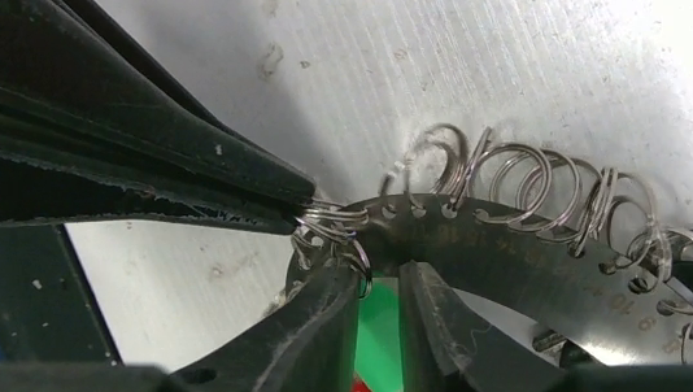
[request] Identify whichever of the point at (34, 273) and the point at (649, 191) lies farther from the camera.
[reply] The point at (34, 273)
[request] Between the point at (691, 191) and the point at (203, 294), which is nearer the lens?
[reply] The point at (691, 191)
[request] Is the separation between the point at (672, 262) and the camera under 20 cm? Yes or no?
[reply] Yes
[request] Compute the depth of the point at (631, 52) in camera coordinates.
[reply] About 12.9 cm
